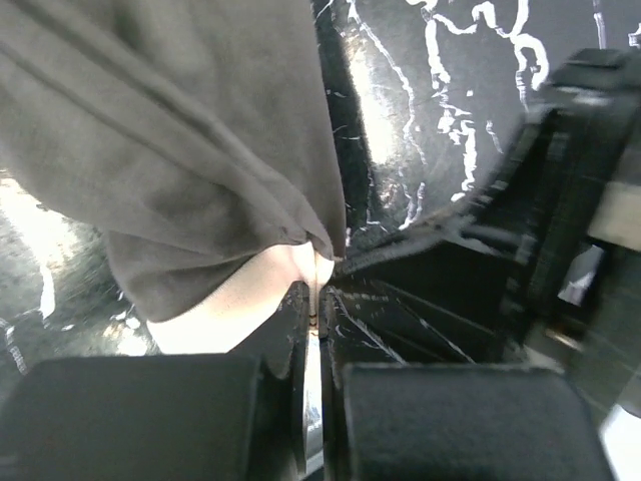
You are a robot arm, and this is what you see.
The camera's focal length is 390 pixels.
The point at (x=108, y=174) lies at roughly 12.5 cm from the camera.
The estimated depth of the point at (x=623, y=287) from the camera is 6.4 cm.
The point at (x=601, y=210) lies at roughly 6.8 cm from the camera.
The 3D distance between the point at (x=592, y=266) and the point at (x=15, y=308) comes to 16.9 cm.
As for the point at (x=15, y=308) and the point at (x=28, y=42), the farther away is the point at (x=15, y=308).
Of the point at (x=592, y=266) and the point at (x=232, y=132), the more remote from the camera is the point at (x=232, y=132).
The Euclidean distance from the point at (x=601, y=210) to the point at (x=108, y=174) measures 13.2 cm.
